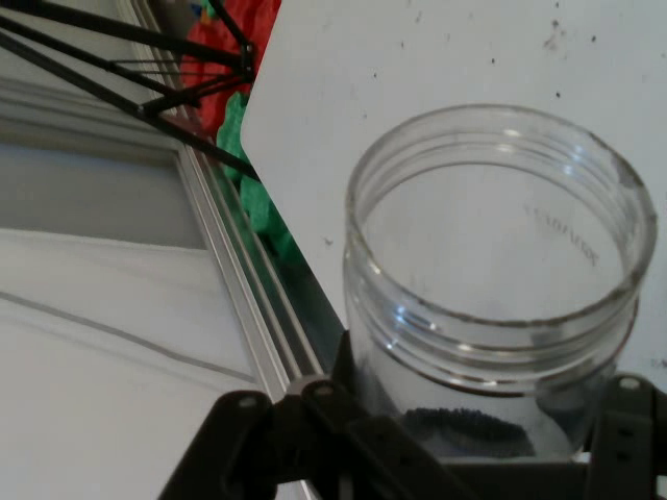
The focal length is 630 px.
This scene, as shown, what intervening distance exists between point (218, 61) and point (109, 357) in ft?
1.487

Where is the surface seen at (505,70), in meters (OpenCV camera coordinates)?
(0.116, -0.122, 0.428)

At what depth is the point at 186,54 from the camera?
2.925 ft

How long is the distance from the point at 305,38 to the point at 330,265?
0.266 m

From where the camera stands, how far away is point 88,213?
3.005ft

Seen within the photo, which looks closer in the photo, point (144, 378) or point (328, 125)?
point (328, 125)

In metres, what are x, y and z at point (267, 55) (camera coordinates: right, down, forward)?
(-0.081, -0.240, 0.777)

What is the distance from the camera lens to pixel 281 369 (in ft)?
2.278

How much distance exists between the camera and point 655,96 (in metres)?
0.334

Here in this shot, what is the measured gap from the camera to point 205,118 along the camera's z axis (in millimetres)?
1101

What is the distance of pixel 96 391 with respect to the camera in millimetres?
664

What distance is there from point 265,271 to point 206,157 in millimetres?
305

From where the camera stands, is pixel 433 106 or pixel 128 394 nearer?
pixel 433 106

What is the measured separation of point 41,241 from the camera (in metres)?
0.825

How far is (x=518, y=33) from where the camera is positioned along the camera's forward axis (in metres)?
0.422

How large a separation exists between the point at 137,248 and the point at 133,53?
680mm

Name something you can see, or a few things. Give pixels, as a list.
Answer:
- glass jar (495,275)

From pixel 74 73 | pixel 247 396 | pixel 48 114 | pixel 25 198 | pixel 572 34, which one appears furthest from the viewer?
pixel 48 114
